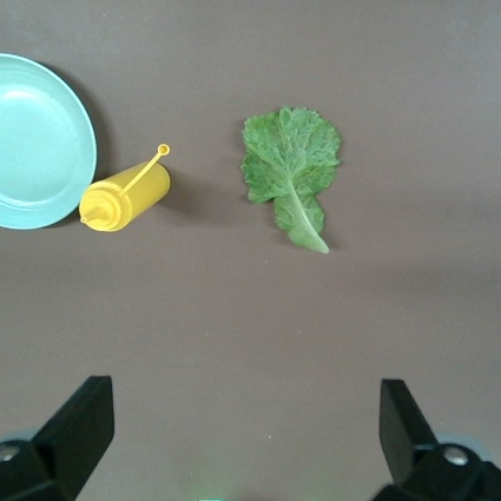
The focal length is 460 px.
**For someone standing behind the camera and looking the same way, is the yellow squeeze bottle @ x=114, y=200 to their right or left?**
left

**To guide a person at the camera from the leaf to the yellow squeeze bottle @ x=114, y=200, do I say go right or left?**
left

